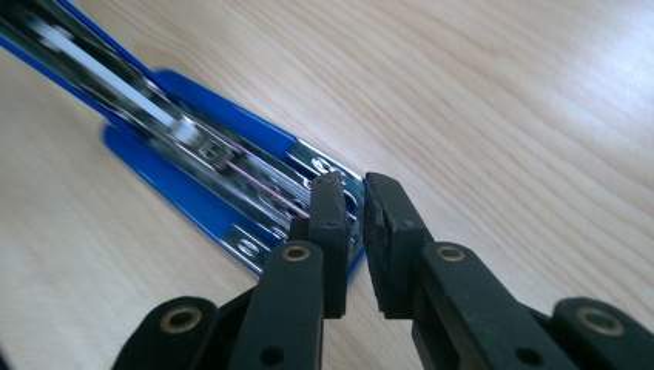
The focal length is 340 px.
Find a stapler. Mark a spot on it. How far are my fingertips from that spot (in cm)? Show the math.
Where the fingertips would meet: at (352, 204), depth ≈ 11.2 cm
Stapler: at (227, 165), depth ≈ 14.7 cm
Ahead = object depth − fingertip depth = 14.7 − 11.2 = 3.5 cm
Right of the fingertips ≈ -5.2 cm
Down from the fingertips ≈ -1.5 cm
Straight-line distance = √(ahead² + right² + down²) = √(3.5² + (-5.2)² + (-1.5)²) = 6.4 cm
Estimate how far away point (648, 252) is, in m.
0.14
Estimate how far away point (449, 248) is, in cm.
7.0
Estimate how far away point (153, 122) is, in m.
0.14
